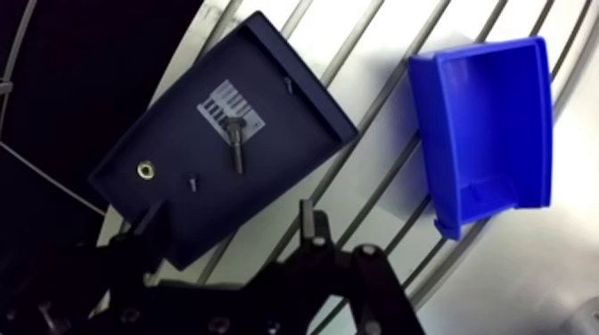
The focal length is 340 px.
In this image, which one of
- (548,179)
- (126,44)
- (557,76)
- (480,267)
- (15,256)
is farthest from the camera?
(15,256)

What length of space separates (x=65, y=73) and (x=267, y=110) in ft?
4.45

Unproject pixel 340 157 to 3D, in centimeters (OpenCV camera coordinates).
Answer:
(4.1, -1.8, 31.0)

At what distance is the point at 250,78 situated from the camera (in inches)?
10.65

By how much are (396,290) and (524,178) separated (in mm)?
255

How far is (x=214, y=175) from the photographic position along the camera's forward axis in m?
0.30

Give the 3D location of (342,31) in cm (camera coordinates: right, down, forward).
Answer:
(3.9, -12.1, 26.4)

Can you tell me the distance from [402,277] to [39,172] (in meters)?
1.66

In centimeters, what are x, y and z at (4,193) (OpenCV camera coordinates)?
(-156.3, 9.1, 133.1)

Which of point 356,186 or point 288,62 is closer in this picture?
point 288,62

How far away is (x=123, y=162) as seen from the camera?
290 millimetres

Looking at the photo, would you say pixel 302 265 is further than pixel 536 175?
No

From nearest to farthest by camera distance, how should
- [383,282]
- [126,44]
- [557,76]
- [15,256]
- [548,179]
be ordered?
1. [383,282]
2. [548,179]
3. [557,76]
4. [126,44]
5. [15,256]

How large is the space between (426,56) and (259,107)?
0.14 meters

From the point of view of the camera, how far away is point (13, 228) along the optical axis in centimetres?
139.4

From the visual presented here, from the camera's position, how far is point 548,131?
0.732ft

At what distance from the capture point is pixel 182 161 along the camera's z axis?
29.4 cm

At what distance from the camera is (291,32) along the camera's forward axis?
269 mm

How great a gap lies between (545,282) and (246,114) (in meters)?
0.44

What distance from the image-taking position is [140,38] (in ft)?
3.73

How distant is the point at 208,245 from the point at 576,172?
0.42 meters

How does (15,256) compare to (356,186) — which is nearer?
(356,186)

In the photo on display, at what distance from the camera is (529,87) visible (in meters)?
0.23
